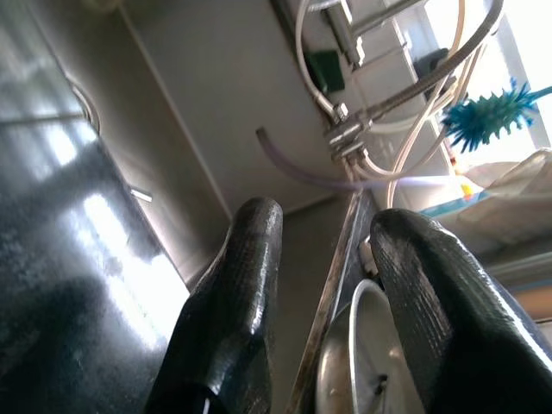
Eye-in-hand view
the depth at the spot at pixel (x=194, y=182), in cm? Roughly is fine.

55 cm

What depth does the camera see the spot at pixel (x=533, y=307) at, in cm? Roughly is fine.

33 cm

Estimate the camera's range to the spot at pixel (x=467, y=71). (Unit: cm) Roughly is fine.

37 cm

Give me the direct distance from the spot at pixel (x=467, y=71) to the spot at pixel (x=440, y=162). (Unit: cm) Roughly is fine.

17 cm

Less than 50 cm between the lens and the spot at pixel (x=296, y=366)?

Yes

